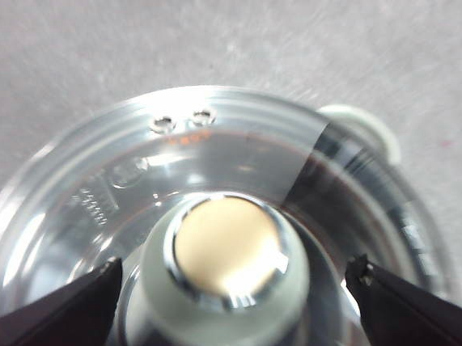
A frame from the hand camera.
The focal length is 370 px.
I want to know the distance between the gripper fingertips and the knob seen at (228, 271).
0.004 m.
